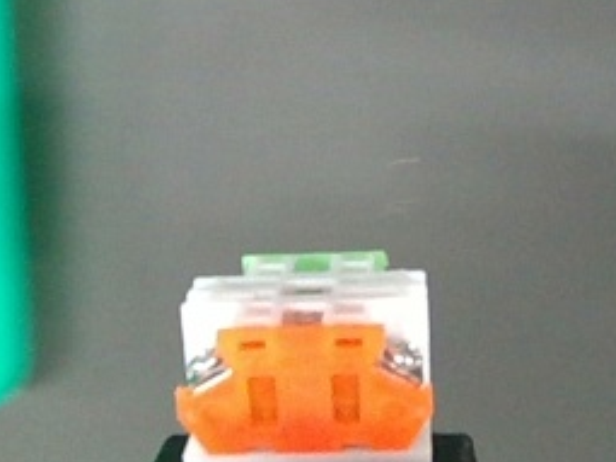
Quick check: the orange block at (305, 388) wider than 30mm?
No.
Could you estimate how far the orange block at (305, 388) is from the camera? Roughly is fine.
About 137mm.
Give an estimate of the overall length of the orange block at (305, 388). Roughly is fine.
About 38mm.
